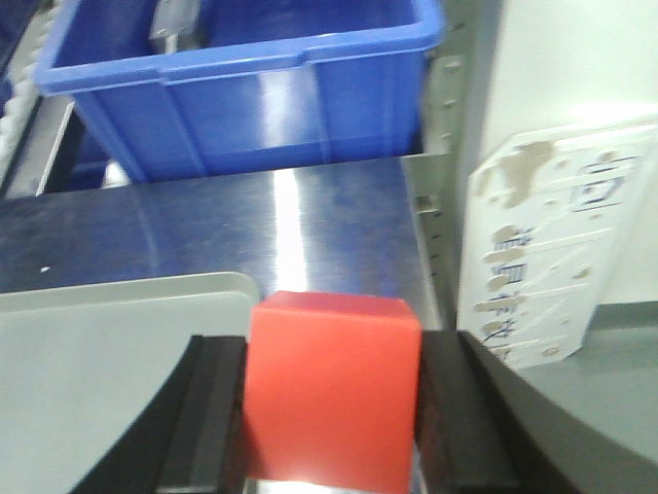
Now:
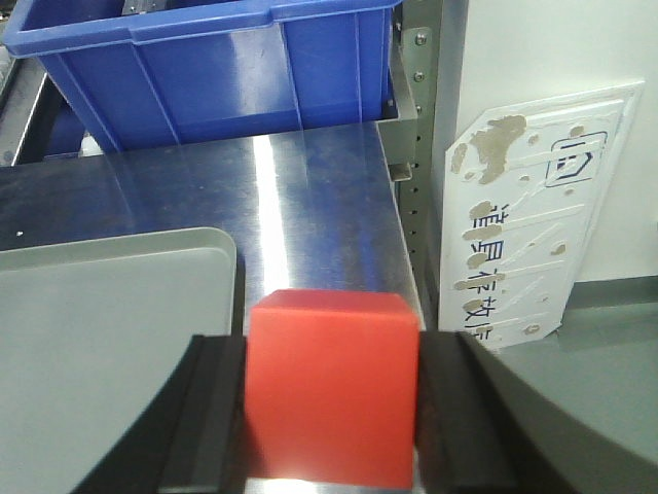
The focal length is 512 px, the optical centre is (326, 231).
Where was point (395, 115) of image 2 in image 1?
[422, 150]
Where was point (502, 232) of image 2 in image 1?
[524, 255]
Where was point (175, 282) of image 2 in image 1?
[200, 329]
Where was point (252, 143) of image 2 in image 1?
[277, 178]
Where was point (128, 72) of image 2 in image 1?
[155, 108]
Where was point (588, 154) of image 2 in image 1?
[617, 179]
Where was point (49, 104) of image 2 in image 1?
[75, 128]
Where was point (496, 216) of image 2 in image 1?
[519, 240]
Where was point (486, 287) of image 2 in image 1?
[506, 309]
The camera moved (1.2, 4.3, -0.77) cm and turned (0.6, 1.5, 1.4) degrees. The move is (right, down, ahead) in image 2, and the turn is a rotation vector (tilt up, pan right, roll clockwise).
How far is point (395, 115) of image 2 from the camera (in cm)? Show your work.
Same point in image 1: (422, 150)
Lens distortion: small
With the camera's turn undone = (422, 150) rotated by (-0.6, -1.5, -1.4) degrees = (406, 154)
Disparity in y = 154 − 115 = 39 px
Pixels from centre = 154 − 231 = -77 px
Depth = (focal length × move down − pixels from centre × move ahead) ÷ disparity = (512 × 4.3 − (-77) × (-0.77)) ÷ 39 = (2201.6 − 59.29) ÷ 39 = 2142.31 ÷ 39 = 54.9 cm
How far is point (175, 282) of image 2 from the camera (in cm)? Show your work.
Same point in image 1: (200, 329)
Lens distortion: small
With the camera's turn undone = (200, 329) rotated by (-0.6, -1.5, -1.4) degrees = (188, 338)
Disparity in y = 338 − 282 = 56 px
Pixels from centre = 338 − 231 = 107 px
Depth = (focal length × move down − pixels from centre × move ahead) ÷ disparity = (512 × 4.3 − 107 × (-0.77)) ÷ 56 = (2201.6 − (-82.39)) ÷ 56 = 2283.99 ÷ 56 = 40.8 cm
